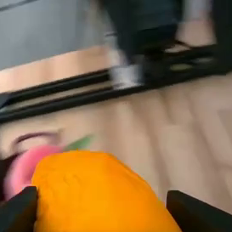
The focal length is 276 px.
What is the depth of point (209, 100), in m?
0.515
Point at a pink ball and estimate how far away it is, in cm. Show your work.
Pixel: (24, 167)
Endpoints: (4, 192), (48, 145)
Size in the image = sqrt((48 - 4)^2 + (192 - 145)^2) = 64 px
Real size: about 5.9 cm
Depth = focal length * real size / size in the image = 276 * 5.9 / 64 = 25.4 cm
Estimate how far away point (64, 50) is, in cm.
201.6
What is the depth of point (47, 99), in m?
0.606
